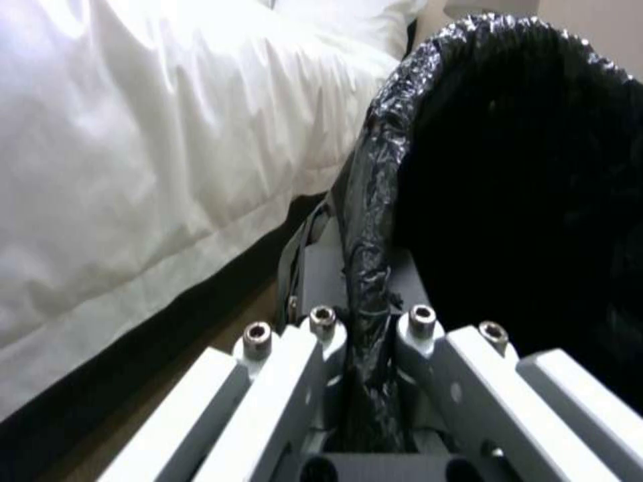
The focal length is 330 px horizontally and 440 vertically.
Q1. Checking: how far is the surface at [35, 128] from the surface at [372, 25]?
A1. Just about 56.5 inches.

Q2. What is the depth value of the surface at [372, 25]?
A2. Estimated at 55.2 inches.

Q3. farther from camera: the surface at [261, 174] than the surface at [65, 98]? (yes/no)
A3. yes

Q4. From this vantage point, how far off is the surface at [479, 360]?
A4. Somewhere near 2.9 inches.

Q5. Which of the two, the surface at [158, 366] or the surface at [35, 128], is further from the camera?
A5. The surface at [158, 366] is further.

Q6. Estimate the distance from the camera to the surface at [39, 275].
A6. Looks like 8.0 inches.

